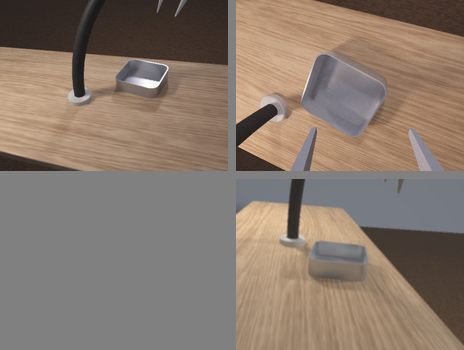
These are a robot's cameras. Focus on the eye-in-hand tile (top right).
Operator: Which is the far one, the spot at pixel <350, 41> or the spot at pixel <289, 76>?
Options: the spot at pixel <350, 41> | the spot at pixel <289, 76>
Robot: the spot at pixel <289, 76>
Operator: Please report the distance between the lens and the tray near <343, 92>.
Options: 362 mm | 233 mm
Robot: 362 mm
Operator: How far does the camera sit from the spot at pixel <345, 123>?
Options: 221 mm | 376 mm | 130 mm
Robot: 376 mm
Operator: Is it more than 600 mm from the camera to the spot at pixel <236, 82>?
Options: No | Yes
Robot: No
